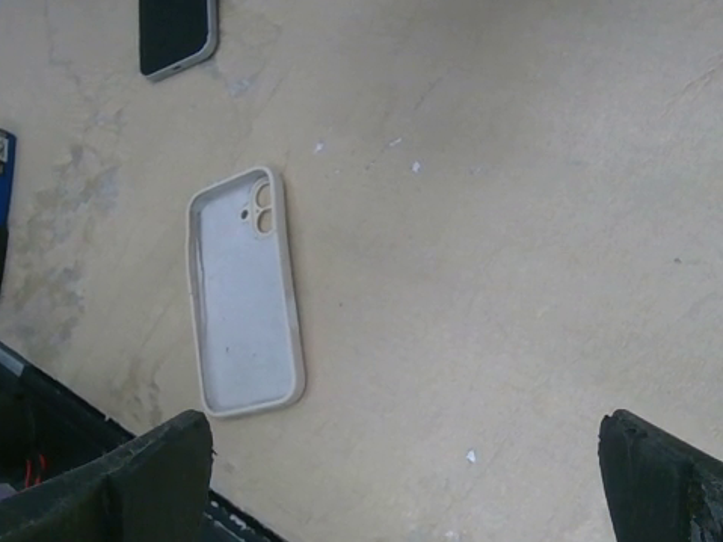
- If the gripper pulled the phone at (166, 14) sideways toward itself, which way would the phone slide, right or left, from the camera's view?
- right
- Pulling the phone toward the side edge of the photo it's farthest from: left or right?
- right
